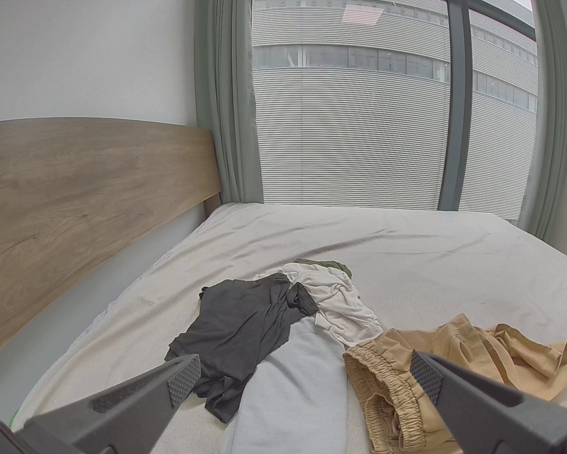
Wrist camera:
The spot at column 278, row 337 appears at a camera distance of 0.4 meters.
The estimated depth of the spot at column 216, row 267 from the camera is 0.7 meters.
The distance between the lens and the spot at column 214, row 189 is 1.3 meters.
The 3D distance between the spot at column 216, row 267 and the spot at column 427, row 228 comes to 1.0 meters.
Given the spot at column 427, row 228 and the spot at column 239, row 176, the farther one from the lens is the spot at column 239, row 176.
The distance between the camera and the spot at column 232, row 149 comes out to 1.3 meters.
